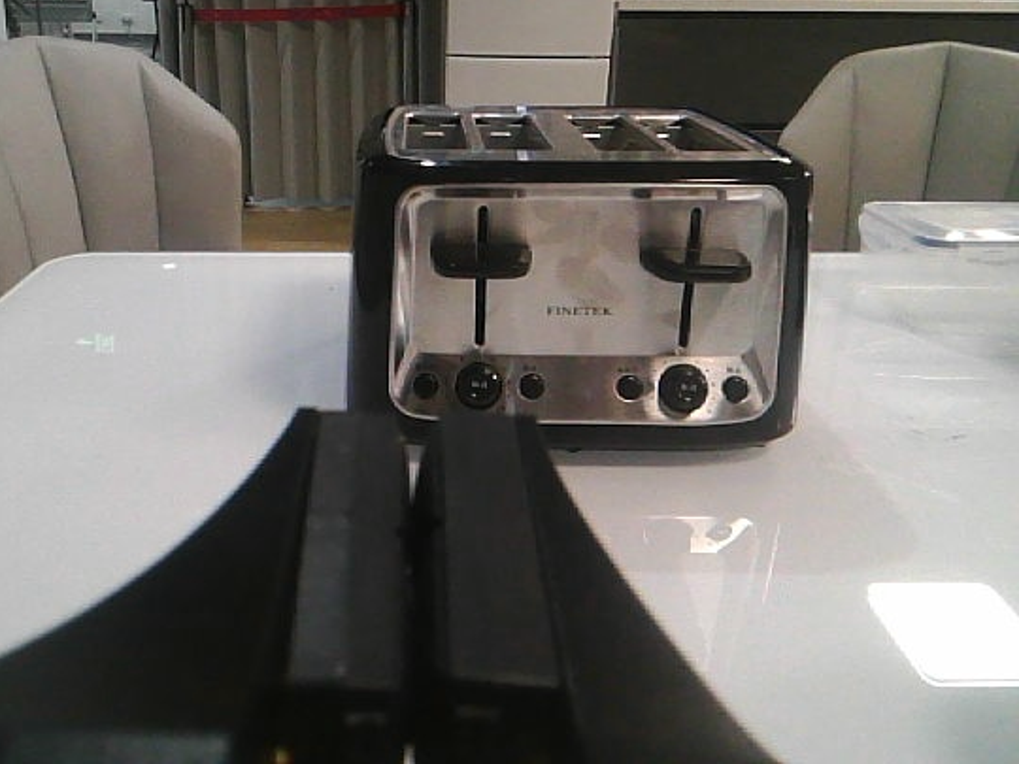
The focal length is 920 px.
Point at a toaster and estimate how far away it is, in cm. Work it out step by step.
Pixel: (580, 268)
Edge pixels: (353, 268), (804, 285)
Size in pixels = √((804 - 353)² + (285 - 268)²) = 451 px
Physical size ≈ 24.7 cm
Distance from the camera = focal length × physical size / size in pixels = 920 × 24.7 / 451 = 50.4 cm
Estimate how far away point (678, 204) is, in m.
0.49
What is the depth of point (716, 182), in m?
0.49
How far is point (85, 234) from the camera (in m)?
1.52
